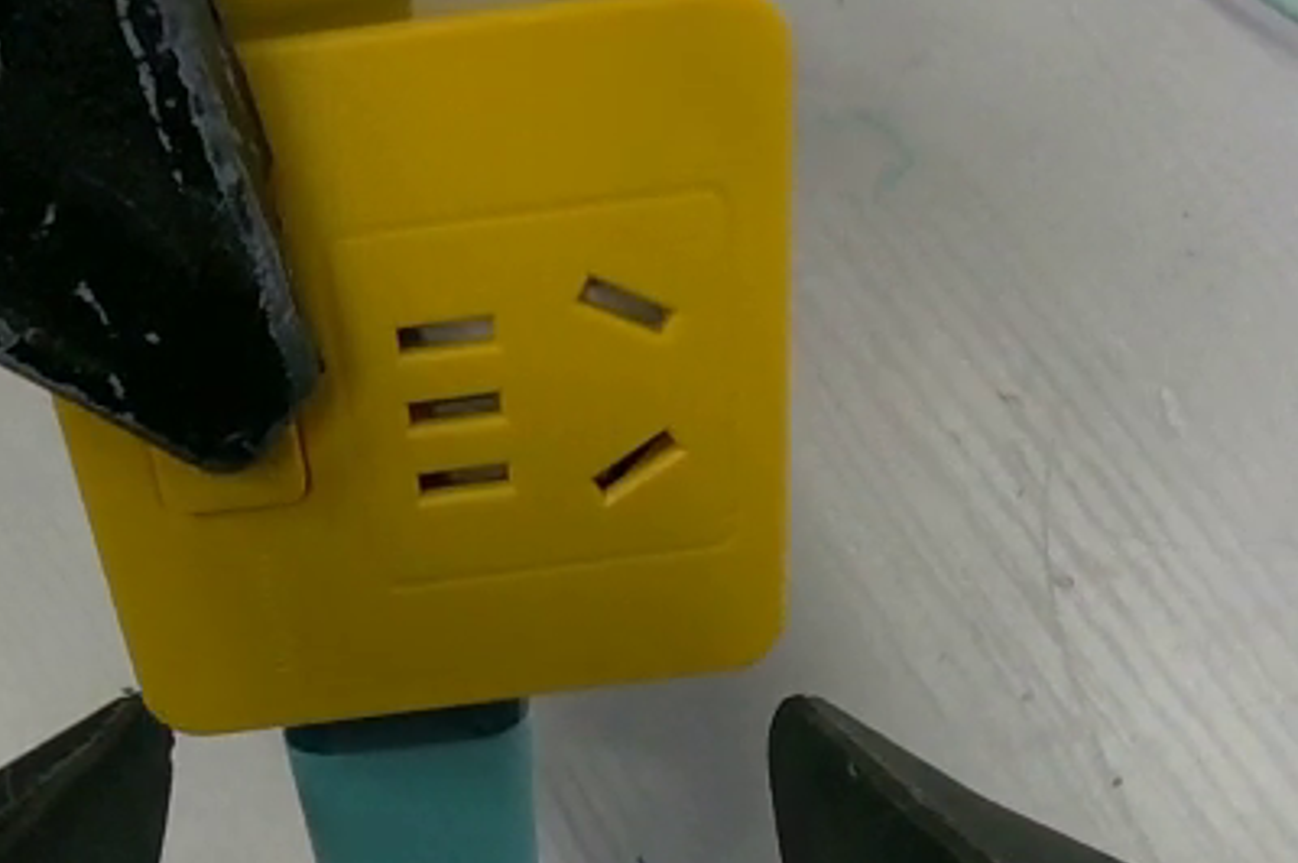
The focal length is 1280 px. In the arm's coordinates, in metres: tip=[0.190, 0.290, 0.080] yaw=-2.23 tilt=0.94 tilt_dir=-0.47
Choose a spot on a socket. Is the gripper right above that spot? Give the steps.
Socket: pixel (455, 459)
Spot straight below the gripper: (468, 728)
Error right in the image ≈ 0.011 m
Error up in the image ≈ 0.025 m
Image right, in the arm's axes = (cos(yaw), sin(yaw)) = (cos(-2.23), sin(-2.23)) = (-0.612, -0.790)
Image up, in the arm's axes = (-sin(yaw), cos(yaw)) = (0.790, -0.612)
Move = error right × image right + error up × image up = 0.011 × (-0.612, -0.790) + 0.025 × (0.790, -0.612) = (0.013, -0.024) m
Target = tip + move = (0.190, 0.290) + (0.013, -0.024) = (0.203, 0.266) m
Length of the move = √(0.013² + (-0.024)²) = 0.027 m
Lined up (within 0.02 m)? 0.027 ≥ 0.02, so no
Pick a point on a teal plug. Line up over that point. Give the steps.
Teal plug: pixel (420, 815)
Spot straight below the gripper: (468, 728)
Error right in the image ≈ -0.001 m
Error up in the image ≈ -0.008 m
Image right, in the arm's axes = (cos(yaw), sin(yaw)) = (cos(-2.23), sin(-2.23)) = (-0.612, -0.790)
Image up, in the arm's axes = (-sin(yaw), cos(yaw)) = (0.790, -0.612)
Move = error right × image right + error up × image up = -0.001 × (-0.612, -0.790) + (-0.008) × (0.790, -0.612) = (-0.006, 0.006) m
Target = tip + move = (0.190, 0.290) + (-0.006, 0.006) = (0.184, 0.296) m
Length of the move = √((-0.006)² + 0.006²) = 0.008 m
Lined up before moving (within 0.02 m)? 0.008 < 0.02, so yes
